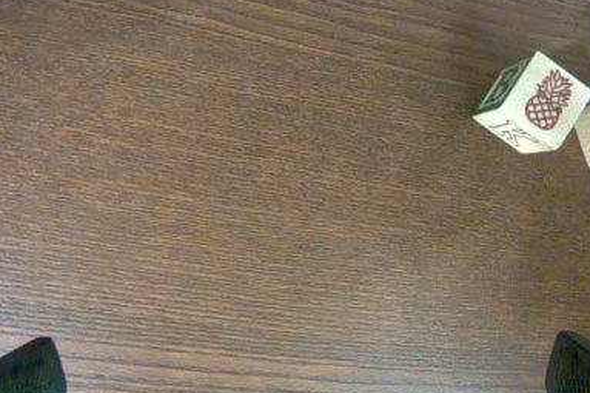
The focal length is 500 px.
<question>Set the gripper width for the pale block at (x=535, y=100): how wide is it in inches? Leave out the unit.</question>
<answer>1.4</answer>
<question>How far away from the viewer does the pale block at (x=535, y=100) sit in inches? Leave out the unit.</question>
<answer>8.1</answer>
